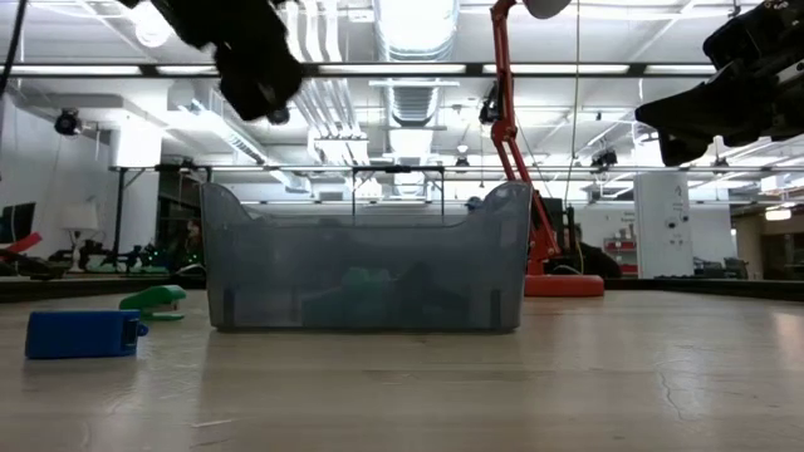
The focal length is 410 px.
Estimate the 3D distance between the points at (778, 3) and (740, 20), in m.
0.025
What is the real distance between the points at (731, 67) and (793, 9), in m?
0.062
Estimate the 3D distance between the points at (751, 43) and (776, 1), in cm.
3.3
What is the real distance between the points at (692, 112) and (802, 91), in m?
0.068
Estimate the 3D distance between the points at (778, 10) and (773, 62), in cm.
3.9
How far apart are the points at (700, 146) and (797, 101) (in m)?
0.071
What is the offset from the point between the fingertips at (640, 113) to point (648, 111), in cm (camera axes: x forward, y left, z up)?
-0.6, -0.4, 0.0
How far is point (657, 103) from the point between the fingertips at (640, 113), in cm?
1.5
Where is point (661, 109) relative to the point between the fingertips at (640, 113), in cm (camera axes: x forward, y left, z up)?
-0.9, -1.3, 0.1
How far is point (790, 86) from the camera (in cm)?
31.4
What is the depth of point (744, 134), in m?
0.369
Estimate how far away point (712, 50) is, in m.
0.392
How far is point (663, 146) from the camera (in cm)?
45.0
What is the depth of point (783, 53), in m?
0.343
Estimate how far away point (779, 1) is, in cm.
33.3
